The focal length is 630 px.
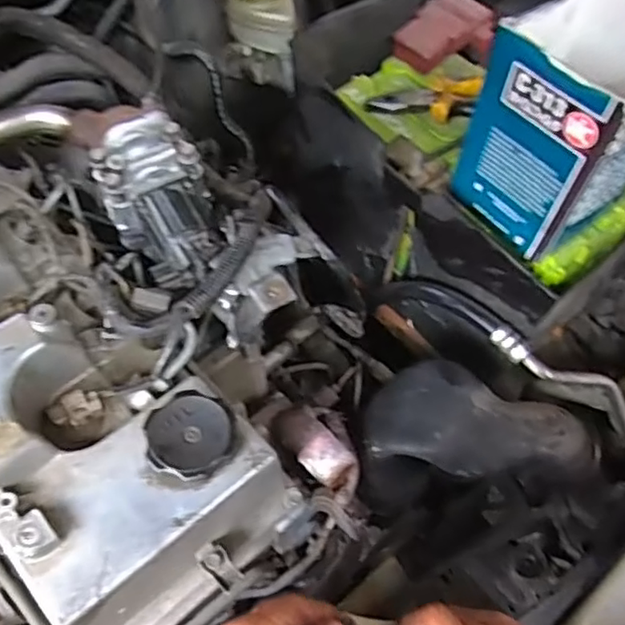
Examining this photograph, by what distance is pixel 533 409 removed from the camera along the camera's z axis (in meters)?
0.588

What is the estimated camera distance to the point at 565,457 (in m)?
0.595

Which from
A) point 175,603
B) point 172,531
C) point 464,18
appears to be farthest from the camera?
point 464,18

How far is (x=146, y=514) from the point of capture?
16.54 inches

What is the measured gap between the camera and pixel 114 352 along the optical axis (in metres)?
0.535

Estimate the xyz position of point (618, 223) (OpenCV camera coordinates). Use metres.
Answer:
(0.280, -0.080, 0.587)

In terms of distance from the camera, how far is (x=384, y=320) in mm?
768

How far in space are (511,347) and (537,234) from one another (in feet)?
0.352

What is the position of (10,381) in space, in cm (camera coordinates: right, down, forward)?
(-21.2, 5.0, 43.7)

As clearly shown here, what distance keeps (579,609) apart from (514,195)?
12.68 inches

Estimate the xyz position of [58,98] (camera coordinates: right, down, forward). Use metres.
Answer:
(-0.279, -0.232, 0.714)

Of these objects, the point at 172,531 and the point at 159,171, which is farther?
the point at 159,171

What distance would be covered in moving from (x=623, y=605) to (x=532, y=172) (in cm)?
32.7

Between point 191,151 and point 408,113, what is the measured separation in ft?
0.713

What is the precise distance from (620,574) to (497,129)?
347 millimetres

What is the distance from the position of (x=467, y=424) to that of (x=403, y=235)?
0.223 meters

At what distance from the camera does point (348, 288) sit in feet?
1.905

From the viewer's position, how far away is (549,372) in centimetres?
56.3

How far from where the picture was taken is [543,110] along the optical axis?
0.459m

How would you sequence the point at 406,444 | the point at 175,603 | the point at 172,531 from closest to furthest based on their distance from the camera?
the point at 172,531
the point at 175,603
the point at 406,444

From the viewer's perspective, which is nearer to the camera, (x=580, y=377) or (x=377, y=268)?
(x=580, y=377)

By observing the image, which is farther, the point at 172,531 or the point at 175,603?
the point at 175,603

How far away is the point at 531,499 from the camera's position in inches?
33.54
